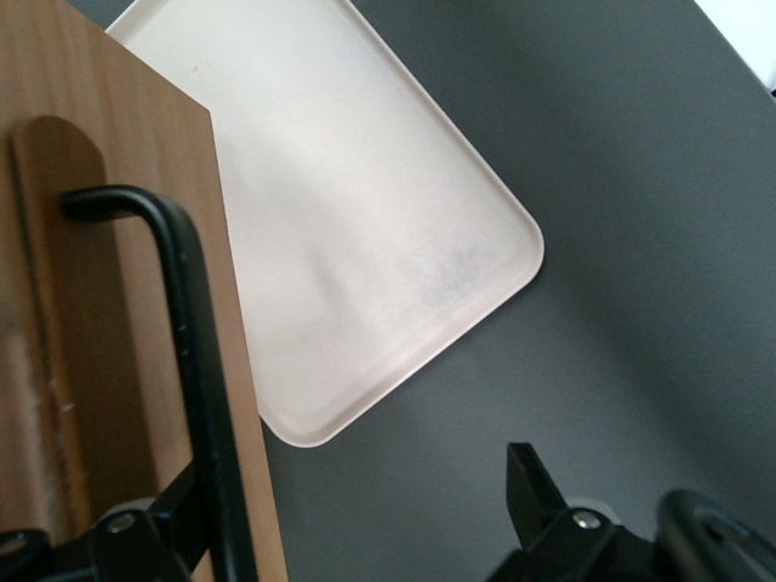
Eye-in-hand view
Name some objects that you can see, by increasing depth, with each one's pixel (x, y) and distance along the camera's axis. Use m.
- wooden cabinet: [66, 450]; 0.114 m
- white plastic tray: [367, 235]; 0.375 m

